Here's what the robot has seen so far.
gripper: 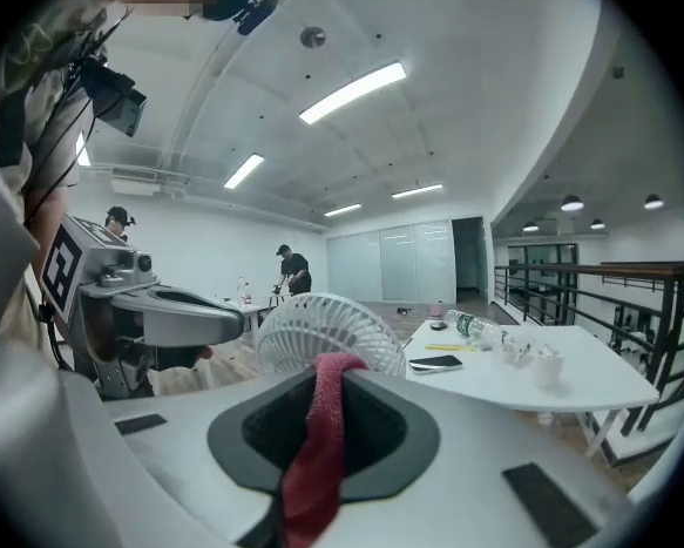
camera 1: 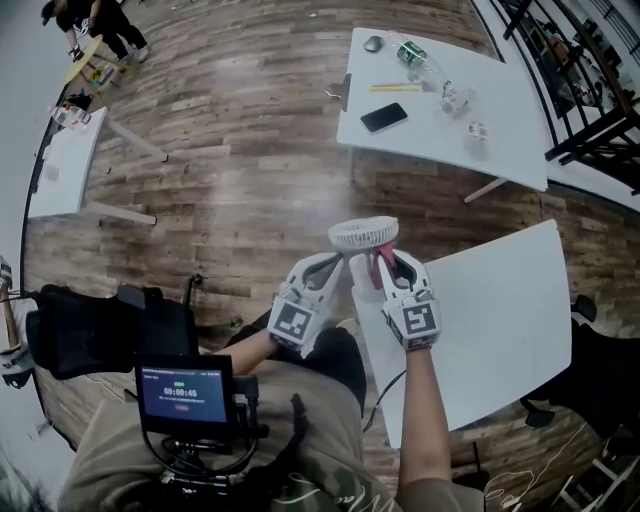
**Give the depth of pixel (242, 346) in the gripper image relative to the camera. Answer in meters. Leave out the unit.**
2.26

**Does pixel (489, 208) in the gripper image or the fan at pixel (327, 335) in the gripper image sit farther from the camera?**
pixel (489, 208) in the gripper image

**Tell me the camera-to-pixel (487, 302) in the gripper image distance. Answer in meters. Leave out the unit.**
3.77

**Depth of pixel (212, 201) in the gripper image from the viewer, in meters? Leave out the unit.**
3.18

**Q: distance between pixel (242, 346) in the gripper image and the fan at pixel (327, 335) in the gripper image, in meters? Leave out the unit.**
2.78

